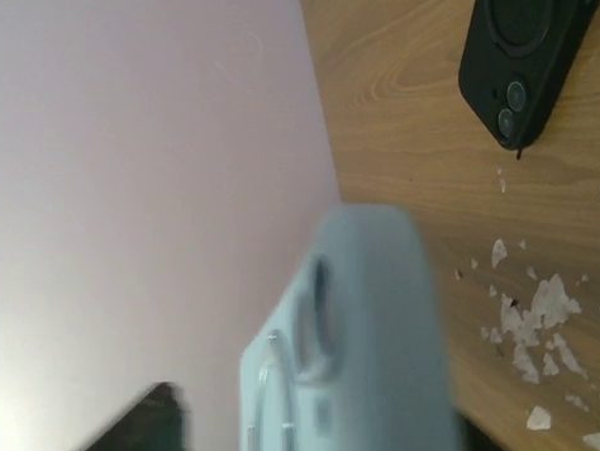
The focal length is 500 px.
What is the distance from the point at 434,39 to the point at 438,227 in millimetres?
155

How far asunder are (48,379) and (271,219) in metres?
0.430

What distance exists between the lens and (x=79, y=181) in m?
0.733

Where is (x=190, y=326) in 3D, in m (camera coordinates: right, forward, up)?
(-0.176, 0.789, -0.162)

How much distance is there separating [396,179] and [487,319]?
6.91 inches

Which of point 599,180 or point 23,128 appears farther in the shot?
point 23,128

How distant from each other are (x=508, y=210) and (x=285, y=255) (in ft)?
1.664

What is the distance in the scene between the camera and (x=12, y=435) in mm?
758

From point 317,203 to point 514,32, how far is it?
0.551 m

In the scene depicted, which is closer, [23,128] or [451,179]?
[451,179]

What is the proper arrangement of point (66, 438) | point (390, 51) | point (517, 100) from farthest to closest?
point (66, 438) → point (390, 51) → point (517, 100)

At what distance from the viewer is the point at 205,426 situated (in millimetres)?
816

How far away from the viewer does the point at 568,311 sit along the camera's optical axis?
0.287 meters

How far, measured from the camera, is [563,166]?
264 millimetres

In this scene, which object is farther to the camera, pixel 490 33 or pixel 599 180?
pixel 490 33

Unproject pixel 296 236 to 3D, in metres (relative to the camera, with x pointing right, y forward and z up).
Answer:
(-0.006, 0.802, -0.018)

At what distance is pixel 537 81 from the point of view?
0.250 meters

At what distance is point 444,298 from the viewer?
0.456 meters

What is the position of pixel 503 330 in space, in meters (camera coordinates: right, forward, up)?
(0.149, 0.365, -0.077)

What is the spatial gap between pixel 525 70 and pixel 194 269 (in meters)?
0.612

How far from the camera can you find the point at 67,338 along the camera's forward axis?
0.756 m

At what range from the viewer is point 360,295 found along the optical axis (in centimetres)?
6.4

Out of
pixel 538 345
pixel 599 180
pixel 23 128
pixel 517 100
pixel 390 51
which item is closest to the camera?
pixel 599 180
